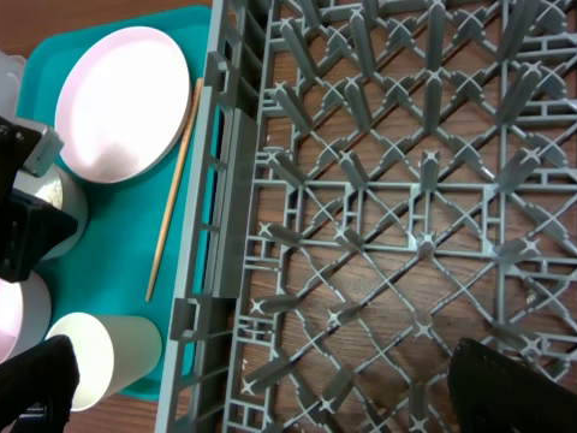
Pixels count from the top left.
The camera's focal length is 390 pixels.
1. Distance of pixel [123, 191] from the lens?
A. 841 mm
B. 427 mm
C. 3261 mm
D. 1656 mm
B
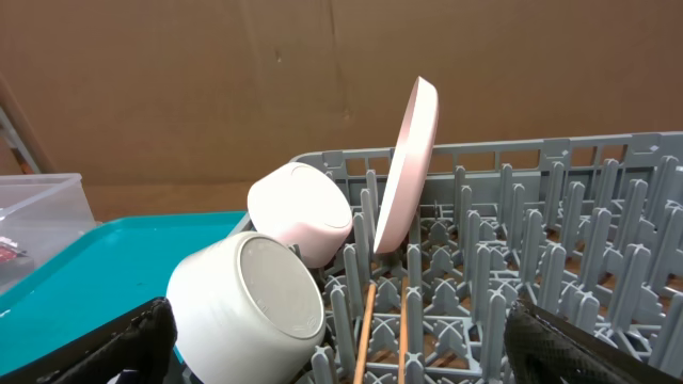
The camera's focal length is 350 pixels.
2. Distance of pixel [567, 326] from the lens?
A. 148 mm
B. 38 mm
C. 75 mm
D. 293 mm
C
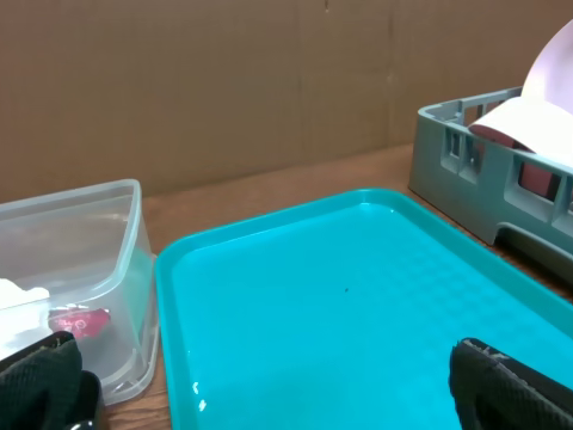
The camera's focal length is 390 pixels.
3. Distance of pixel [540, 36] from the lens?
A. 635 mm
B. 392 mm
A
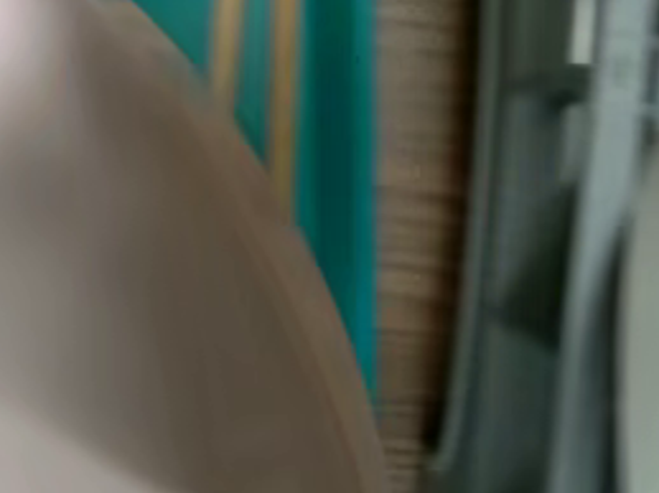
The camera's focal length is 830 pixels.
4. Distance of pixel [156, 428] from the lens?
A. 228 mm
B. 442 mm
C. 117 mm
C
